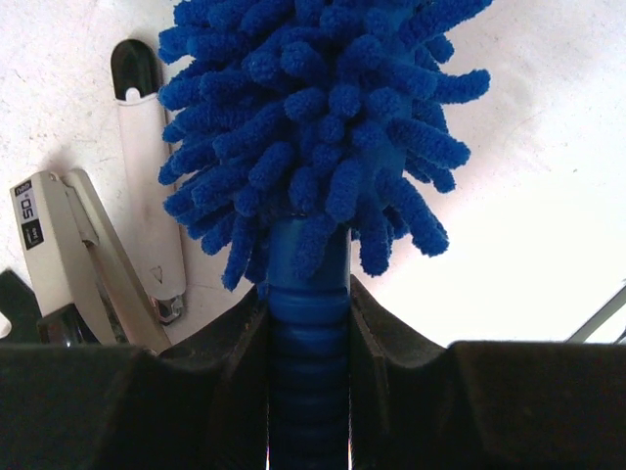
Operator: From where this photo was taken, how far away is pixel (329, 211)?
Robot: 98mm.
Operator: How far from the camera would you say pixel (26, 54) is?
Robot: 247mm.
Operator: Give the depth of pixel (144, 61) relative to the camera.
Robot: 216mm.
